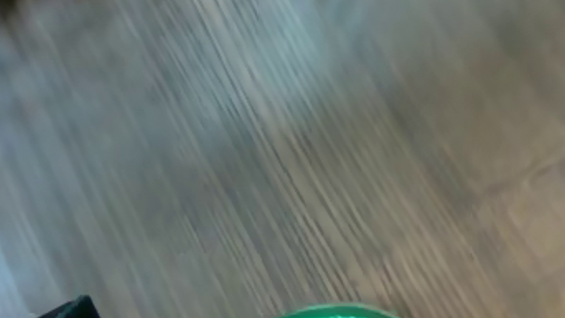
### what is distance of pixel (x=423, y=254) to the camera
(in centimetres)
~18.6 centimetres.

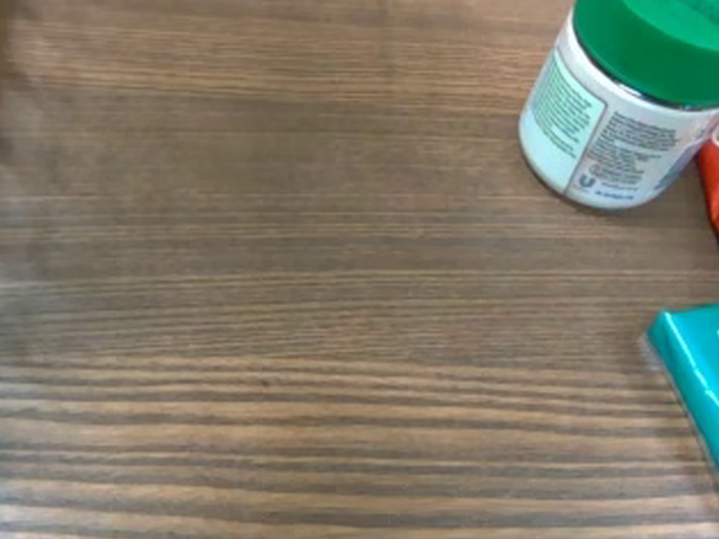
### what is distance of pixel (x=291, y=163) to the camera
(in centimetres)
~29.1 centimetres.

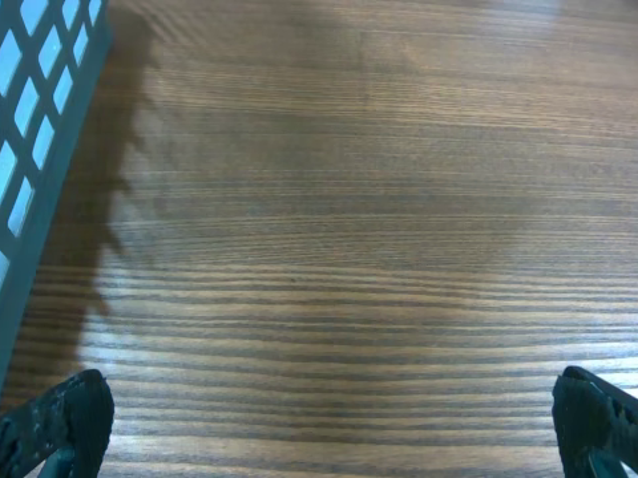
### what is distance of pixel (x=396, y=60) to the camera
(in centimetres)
~34.7 centimetres.

